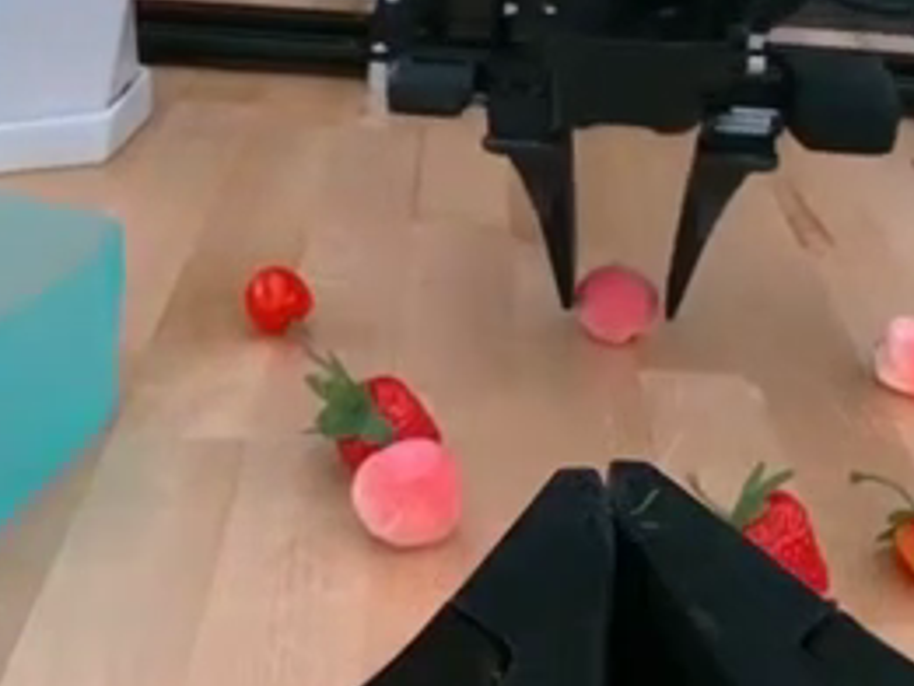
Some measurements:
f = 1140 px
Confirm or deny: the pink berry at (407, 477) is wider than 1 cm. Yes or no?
Yes.
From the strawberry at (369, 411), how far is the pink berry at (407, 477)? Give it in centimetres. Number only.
3.6
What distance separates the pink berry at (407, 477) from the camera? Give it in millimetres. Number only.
345
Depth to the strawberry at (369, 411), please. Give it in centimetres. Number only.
37.2
